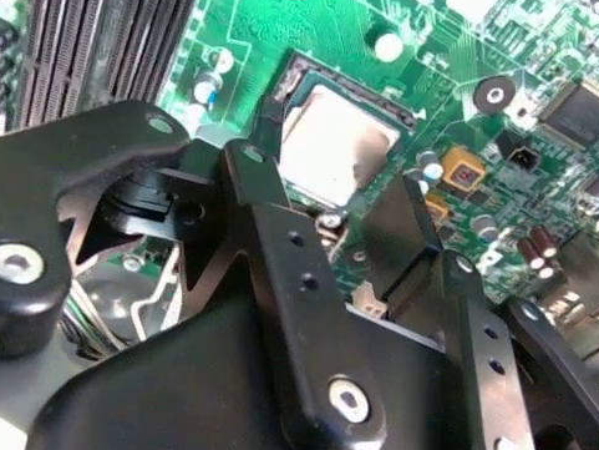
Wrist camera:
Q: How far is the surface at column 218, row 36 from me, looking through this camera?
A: 14.0 cm.
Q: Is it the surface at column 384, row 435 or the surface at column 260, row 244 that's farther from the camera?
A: The surface at column 260, row 244.
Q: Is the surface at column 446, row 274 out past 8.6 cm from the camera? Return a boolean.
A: True
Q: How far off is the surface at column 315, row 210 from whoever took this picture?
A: 17.7 cm.
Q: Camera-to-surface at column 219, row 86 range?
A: 14.9 cm.
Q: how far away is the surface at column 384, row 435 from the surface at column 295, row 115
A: 10.6 cm.
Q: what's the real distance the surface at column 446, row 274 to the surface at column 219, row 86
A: 8.5 cm.
